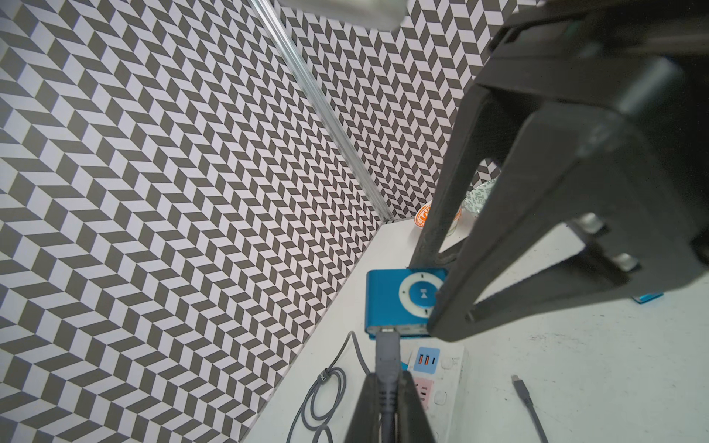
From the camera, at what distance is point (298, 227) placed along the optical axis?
59.9cm

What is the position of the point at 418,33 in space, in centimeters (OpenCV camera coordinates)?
(8.2, -37.7, 48.7)

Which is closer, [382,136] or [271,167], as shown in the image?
[271,167]

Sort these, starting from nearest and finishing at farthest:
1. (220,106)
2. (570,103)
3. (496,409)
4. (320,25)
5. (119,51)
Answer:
(570,103) < (496,409) < (119,51) < (220,106) < (320,25)

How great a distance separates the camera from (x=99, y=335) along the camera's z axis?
13.96 inches

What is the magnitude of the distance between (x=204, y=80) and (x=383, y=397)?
0.611 meters

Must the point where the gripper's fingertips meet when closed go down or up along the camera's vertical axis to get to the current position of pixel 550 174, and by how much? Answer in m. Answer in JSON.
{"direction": "up", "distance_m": 0.065}

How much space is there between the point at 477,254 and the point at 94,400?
1.784ft

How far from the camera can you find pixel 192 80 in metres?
0.462

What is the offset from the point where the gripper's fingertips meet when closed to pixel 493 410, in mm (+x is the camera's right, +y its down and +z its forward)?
(137, 139, 197)

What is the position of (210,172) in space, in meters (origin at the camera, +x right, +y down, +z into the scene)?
(-0.318, -0.117, 0.474)

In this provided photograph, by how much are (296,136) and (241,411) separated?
56.8cm

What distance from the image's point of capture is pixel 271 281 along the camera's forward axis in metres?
0.542

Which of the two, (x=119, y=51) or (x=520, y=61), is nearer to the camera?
(x=520, y=61)

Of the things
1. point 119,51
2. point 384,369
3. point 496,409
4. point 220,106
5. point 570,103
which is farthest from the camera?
point 220,106

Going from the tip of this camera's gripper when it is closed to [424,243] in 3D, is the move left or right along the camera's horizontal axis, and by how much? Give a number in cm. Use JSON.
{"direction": "right", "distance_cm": 2.4}

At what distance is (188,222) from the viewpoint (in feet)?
1.455

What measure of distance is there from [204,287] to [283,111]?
1.336 ft

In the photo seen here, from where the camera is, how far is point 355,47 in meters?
0.553

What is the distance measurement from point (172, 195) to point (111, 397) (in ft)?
0.963

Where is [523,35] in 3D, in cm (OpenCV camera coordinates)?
(4.9, -6.4, 8.3)

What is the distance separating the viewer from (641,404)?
0.766ft

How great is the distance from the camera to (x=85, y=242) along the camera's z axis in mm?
352

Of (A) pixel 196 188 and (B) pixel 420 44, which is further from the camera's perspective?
(B) pixel 420 44

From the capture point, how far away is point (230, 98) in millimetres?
508

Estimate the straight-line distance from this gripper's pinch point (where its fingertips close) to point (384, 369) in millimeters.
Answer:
4

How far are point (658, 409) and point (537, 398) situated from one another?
0.320ft
